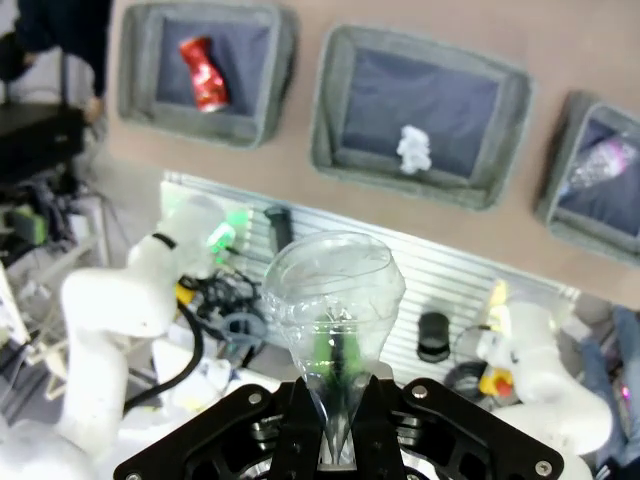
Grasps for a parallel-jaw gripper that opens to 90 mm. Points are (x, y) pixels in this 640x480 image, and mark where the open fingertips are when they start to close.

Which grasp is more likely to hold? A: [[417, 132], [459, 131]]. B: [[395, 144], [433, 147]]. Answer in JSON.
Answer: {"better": "B", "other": "finger_hits_object"}

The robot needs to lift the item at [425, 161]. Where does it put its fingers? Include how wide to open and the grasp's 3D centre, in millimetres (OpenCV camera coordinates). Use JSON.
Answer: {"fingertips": [[392, 147], [436, 147]], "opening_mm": 66, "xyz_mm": [147, -153, 527]}

